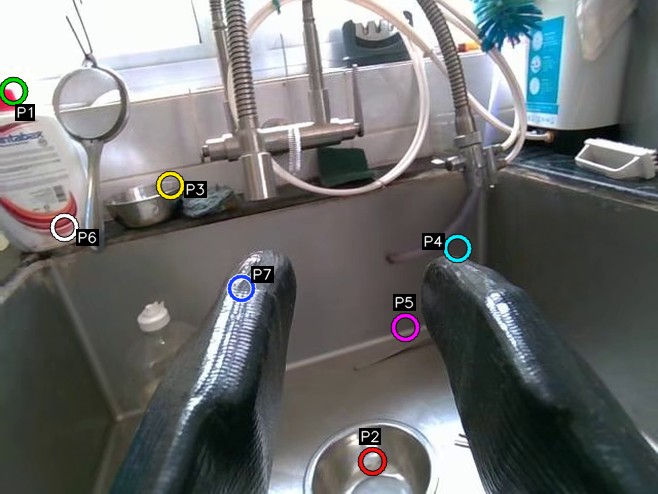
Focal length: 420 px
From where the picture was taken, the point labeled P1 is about 40.6 cm away.
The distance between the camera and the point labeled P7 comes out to 7.4 cm.
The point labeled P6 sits 42.9 cm from the camera.
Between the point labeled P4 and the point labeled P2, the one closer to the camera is the point labeled P2.
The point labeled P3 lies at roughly 49.4 cm from the camera.
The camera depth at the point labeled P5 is 60.0 cm.
